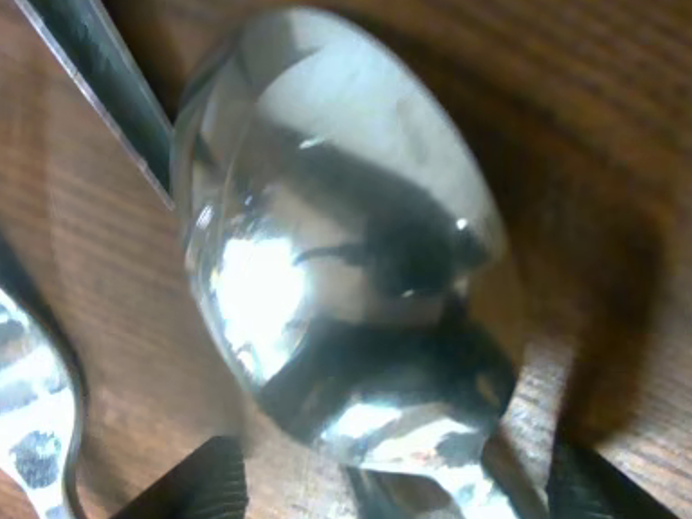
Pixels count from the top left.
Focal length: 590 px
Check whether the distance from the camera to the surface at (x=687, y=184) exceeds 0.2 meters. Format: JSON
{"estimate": false}
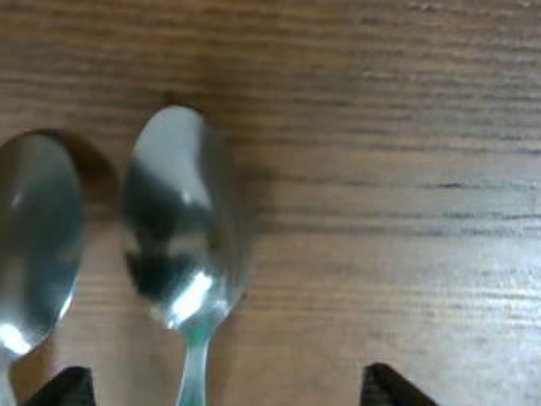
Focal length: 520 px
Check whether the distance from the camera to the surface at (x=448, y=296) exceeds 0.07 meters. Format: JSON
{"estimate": true}
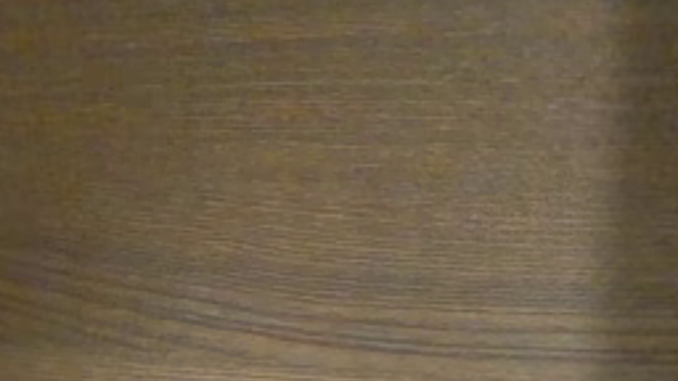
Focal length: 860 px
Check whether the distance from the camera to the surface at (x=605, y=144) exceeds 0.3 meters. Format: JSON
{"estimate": true}
